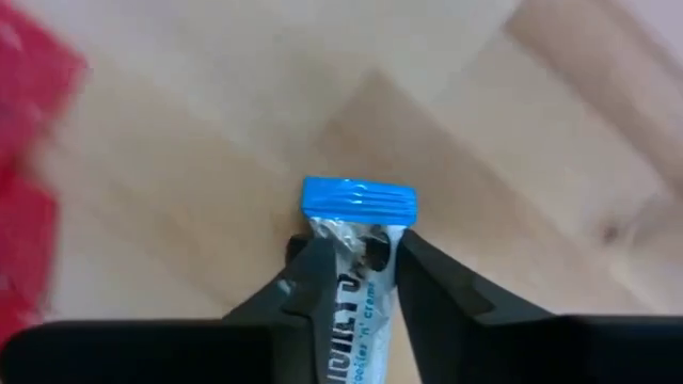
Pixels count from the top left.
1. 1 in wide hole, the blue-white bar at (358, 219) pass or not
yes
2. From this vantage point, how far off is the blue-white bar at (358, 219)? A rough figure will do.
4 in
